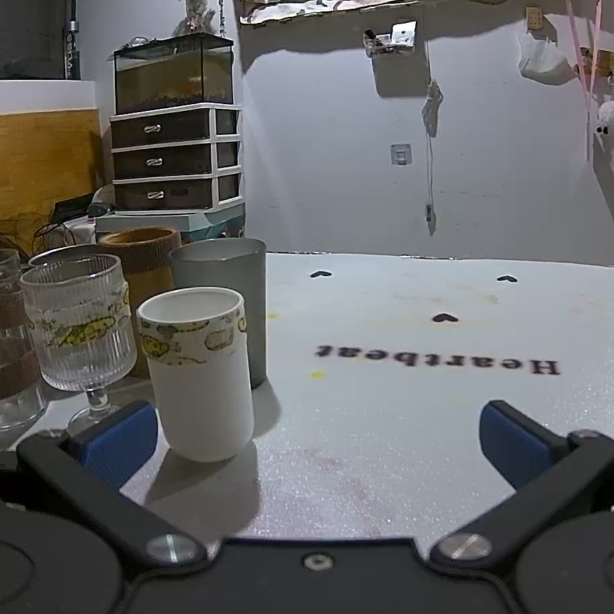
<question>What's the grasp width for the white cup at x=194, y=337?</question>
<answer>About 5.8 cm, judging by the image.</answer>
<question>how long the white cup at x=194, y=337 is?</question>
<answer>About 11.0 cm, I think.</answer>
<question>Tell me how far it is between the grey tumbler at x=235, y=265 and the brown cup at x=145, y=249.</question>
<answer>It's about 8.7 cm.</answer>
<question>How far into the scene is the white cup at x=194, y=337, counting from the camera?</question>
<answer>26.3 cm.</answer>
